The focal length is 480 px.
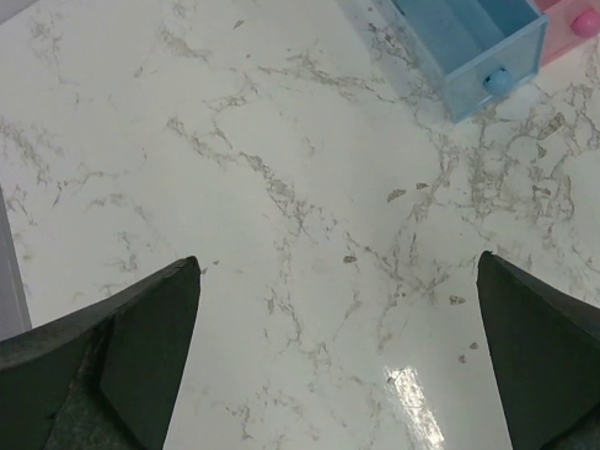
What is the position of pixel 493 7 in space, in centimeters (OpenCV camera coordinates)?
(14.8, -16.6, 35.0)

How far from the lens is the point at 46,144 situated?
1.639 feet

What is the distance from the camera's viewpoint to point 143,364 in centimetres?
11.2

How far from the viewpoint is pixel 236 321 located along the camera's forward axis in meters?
0.394

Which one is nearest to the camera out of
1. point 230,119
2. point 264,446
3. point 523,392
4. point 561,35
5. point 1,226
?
point 523,392

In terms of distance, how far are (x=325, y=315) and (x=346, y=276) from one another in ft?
0.111

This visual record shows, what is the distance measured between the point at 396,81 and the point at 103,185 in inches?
11.22

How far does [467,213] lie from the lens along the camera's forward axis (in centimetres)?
35.1

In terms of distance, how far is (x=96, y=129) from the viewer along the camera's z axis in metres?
0.482

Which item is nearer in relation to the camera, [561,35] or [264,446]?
[561,35]

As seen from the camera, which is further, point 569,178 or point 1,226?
point 1,226

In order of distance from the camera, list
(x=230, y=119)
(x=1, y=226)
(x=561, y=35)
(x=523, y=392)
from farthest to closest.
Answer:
1. (x=1, y=226)
2. (x=230, y=119)
3. (x=561, y=35)
4. (x=523, y=392)

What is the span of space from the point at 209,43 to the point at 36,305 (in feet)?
0.953

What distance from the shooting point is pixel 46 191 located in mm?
487

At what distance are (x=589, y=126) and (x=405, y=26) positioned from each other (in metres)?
0.158

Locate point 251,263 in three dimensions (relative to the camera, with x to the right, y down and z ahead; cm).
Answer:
(-3.9, 3.1, 40.0)

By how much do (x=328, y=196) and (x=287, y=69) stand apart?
0.413ft

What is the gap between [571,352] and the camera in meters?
0.085

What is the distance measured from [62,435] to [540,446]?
0.092 metres

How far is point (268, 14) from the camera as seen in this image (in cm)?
44.5

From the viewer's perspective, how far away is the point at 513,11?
320 millimetres

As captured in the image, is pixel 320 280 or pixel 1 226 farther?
pixel 1 226

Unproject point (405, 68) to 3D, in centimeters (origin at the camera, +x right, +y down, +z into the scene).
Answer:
(8.7, -13.0, 39.0)
